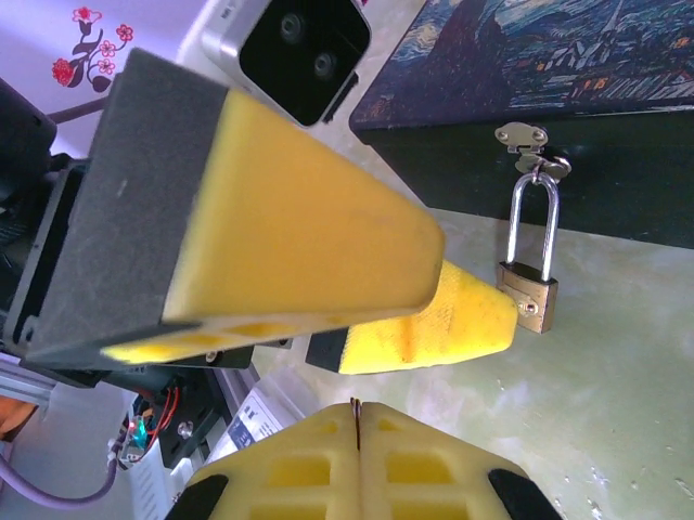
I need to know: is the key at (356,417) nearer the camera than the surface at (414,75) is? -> yes
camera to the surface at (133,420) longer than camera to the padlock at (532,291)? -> yes
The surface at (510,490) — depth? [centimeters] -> 5.8 centimeters
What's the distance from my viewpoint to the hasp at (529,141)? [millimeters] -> 167 millimeters
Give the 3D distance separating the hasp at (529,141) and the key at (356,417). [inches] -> 5.3 inches
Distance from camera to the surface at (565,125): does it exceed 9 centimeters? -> yes
